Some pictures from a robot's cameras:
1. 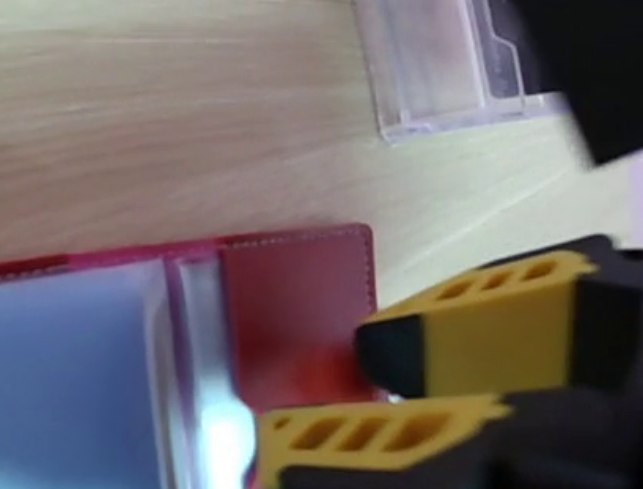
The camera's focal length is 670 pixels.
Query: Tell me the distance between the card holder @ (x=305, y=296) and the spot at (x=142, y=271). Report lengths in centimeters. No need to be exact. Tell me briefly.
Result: approx 5 centimetres
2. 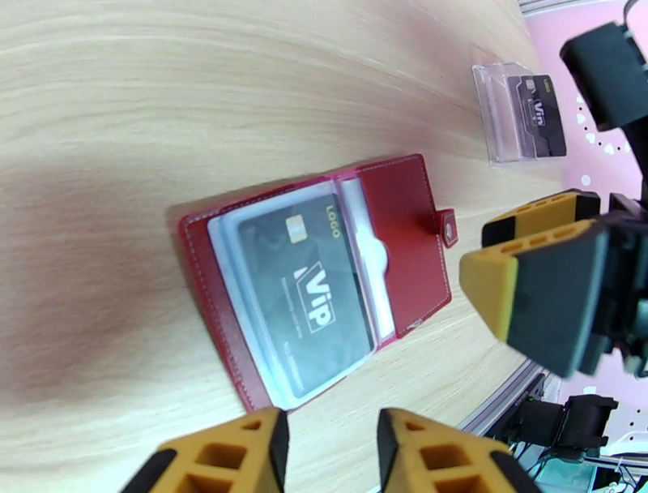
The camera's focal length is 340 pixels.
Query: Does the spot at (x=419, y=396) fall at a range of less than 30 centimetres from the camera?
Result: Yes
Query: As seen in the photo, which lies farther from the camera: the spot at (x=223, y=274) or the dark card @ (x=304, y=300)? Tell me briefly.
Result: The dark card @ (x=304, y=300) is farther.
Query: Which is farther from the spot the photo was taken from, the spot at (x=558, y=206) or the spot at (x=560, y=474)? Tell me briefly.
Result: I'd go with the spot at (x=560, y=474).
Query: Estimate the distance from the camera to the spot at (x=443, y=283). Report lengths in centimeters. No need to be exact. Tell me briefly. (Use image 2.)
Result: It's about 23 centimetres away.
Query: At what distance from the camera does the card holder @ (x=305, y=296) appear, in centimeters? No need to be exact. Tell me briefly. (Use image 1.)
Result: Its depth is about 18 centimetres.
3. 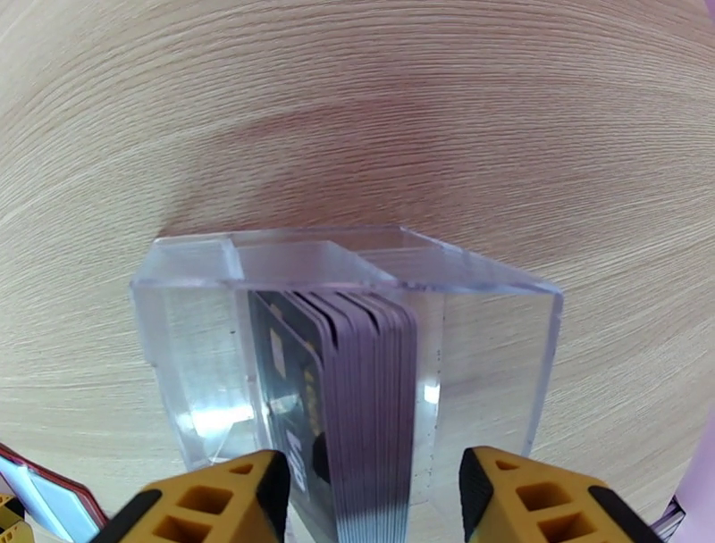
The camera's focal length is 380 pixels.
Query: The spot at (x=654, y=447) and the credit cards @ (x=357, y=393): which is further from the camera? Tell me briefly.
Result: That would be the spot at (x=654, y=447).
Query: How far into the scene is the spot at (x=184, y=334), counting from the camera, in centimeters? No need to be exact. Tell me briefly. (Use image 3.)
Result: Its depth is about 12 centimetres.
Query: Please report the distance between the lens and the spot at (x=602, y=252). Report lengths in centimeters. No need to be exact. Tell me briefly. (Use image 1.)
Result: 14 centimetres.
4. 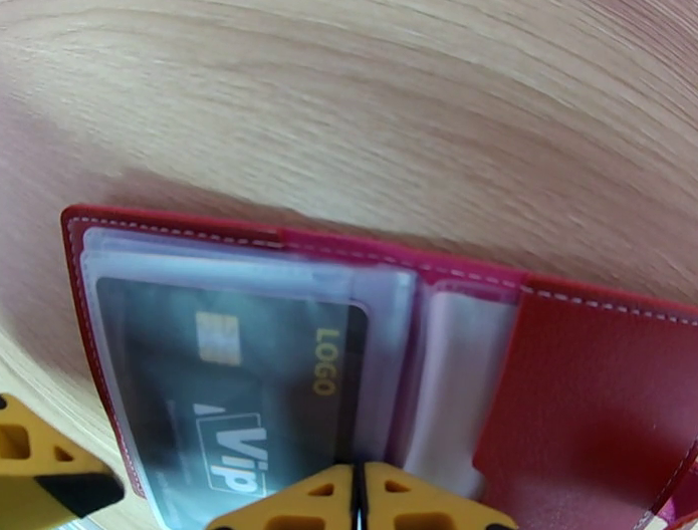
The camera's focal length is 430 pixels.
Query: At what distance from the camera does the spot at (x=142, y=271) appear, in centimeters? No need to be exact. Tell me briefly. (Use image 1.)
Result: Estimated at 14 centimetres.
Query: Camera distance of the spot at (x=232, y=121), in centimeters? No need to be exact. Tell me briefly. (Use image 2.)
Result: I'd estimate 14 centimetres.
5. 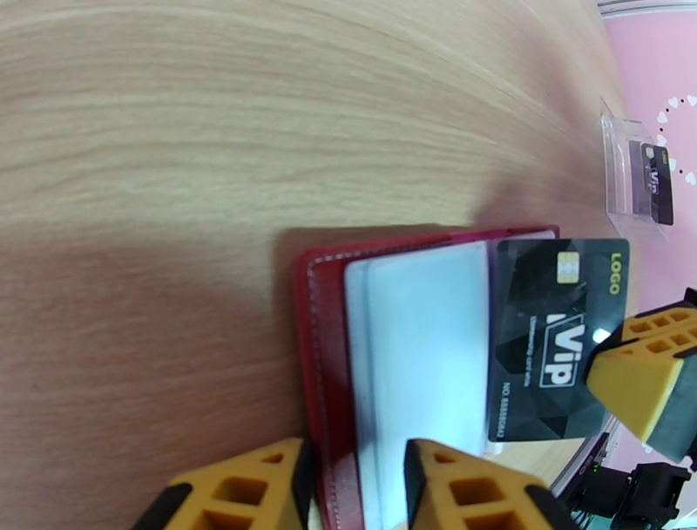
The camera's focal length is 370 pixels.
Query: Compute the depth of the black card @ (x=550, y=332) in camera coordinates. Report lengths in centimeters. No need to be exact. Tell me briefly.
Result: Close to 12 centimetres.
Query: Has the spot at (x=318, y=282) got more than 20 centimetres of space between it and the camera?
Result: No
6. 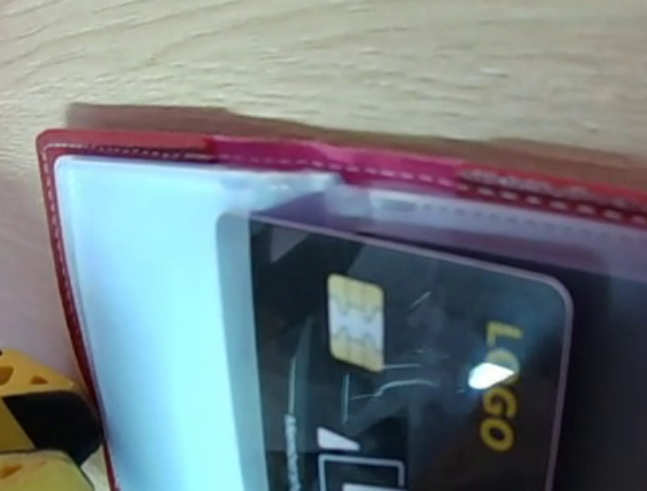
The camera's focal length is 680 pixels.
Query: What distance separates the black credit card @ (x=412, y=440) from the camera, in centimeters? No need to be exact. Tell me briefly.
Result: It's roughly 8 centimetres from the lens.
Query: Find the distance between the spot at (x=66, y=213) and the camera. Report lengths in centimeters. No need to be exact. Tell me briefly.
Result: Estimated at 14 centimetres.
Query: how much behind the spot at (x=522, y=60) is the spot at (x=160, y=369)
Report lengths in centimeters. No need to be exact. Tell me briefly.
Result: It's 5 centimetres deeper.
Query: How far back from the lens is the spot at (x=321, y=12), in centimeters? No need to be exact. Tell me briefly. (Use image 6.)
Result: 9 centimetres.
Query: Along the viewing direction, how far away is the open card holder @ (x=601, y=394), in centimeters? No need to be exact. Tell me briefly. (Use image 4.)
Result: It's about 7 centimetres away.
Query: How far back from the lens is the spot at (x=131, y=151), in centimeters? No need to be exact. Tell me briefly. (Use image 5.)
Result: 6 centimetres from the camera.
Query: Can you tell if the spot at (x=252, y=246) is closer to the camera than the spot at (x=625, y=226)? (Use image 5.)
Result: Yes
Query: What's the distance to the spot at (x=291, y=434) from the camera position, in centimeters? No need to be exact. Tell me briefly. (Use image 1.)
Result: 12 centimetres from the camera.
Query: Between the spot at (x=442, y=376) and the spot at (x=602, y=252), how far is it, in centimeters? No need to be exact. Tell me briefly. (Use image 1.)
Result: About 5 centimetres.
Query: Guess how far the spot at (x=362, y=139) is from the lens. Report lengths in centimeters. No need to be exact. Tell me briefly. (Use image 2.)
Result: It's roughly 19 centimetres from the lens.
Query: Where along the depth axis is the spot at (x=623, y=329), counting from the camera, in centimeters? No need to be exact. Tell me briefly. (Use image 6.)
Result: About 7 centimetres.
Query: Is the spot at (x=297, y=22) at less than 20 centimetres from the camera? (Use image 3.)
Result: Yes
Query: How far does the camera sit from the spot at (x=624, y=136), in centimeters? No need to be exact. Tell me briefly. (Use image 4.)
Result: It's about 6 centimetres away.
